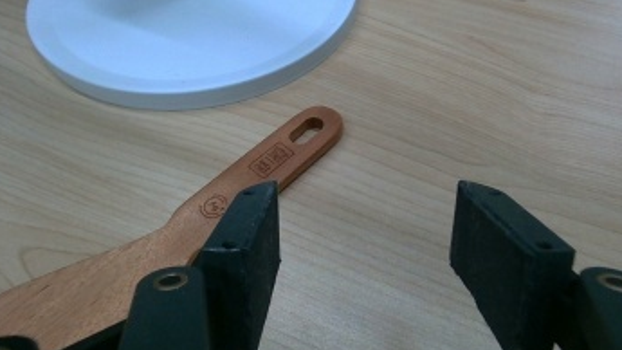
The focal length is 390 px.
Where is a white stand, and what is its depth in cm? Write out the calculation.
Location: (157, 46)
Edge pixels: (33, 39), (341, 39)
Size in the image = 341 - 33 = 308 px
Actual size: about 17.8 cm
Distance from the camera = focal length * actual size / size in the image = 390 * 17.8 / 308 = 22.5 cm
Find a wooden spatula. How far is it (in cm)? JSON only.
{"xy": [58, 307], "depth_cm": 14.4}
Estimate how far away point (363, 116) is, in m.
0.207
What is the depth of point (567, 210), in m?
0.177
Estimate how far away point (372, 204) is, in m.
0.178
